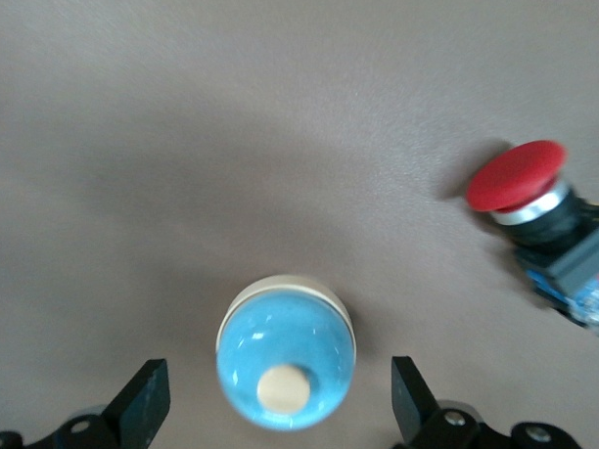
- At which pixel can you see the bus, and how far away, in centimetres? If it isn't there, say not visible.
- not visible
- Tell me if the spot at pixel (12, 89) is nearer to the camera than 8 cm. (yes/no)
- No.
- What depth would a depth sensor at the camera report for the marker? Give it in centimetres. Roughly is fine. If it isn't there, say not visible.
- not visible
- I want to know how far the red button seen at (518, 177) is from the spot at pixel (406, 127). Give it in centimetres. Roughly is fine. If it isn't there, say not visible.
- 5 cm.
